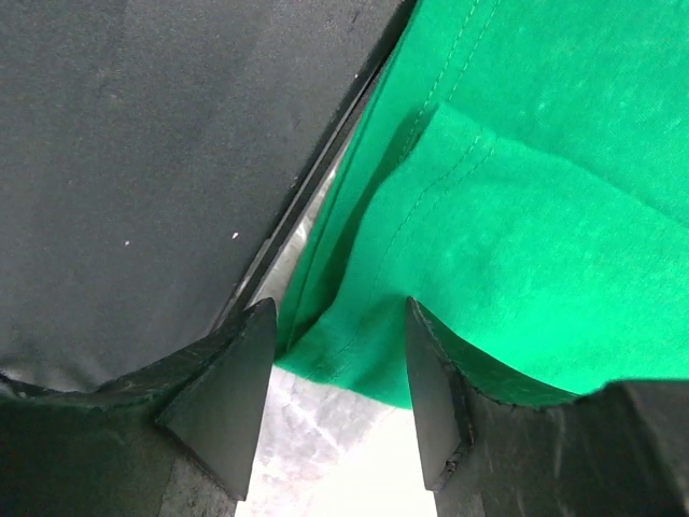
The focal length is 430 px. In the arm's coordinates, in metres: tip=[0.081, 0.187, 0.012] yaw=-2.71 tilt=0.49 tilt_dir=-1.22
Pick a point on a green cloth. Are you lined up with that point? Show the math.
Green cloth: pixel (532, 218)
Where the gripper would land: (338, 307)
Gap right in the picture ≈ 0.066 m
Gap up in the picture ≈ 0.031 m
Picture right, in the arm's axes = (cos(yaw), sin(yaw)) = (cos(-2.71), sin(-2.71)) = (-0.908, -0.418)
Picture up, in the arm's axes = (-sin(yaw), cos(yaw)) = (0.418, -0.908)
Move = gap right · picture right + gap up · picture up = 0.066 · (-0.908, -0.418) + 0.031 · (0.418, -0.908) = (-0.047, -0.056) m
Target = tip + move = (0.081, 0.187) + (-0.047, -0.056) = (0.034, 0.131) m
Distance to move = √((-0.047)² + (-0.056)²) = 0.073 m
Lined up (within 0.02 m)? 0.073 ≥ 0.02, so no
